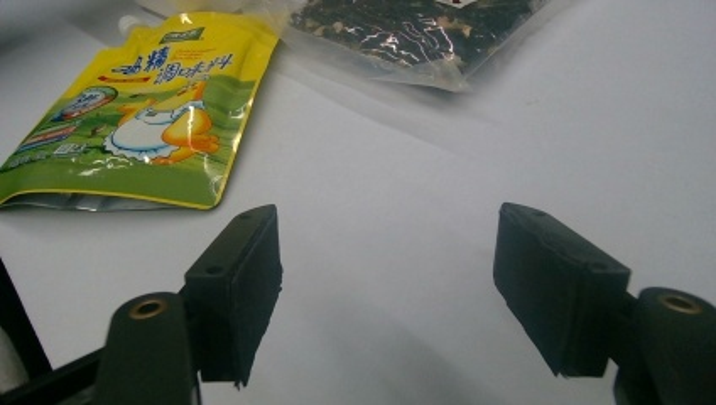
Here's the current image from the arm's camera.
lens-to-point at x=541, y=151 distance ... 18.9 cm.
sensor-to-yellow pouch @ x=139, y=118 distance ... 20.8 cm.
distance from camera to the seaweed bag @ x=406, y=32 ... 23.1 cm.
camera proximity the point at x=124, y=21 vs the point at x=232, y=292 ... The point at x=232, y=292.
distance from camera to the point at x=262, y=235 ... 8.5 cm.
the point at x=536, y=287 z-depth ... 8.1 cm.
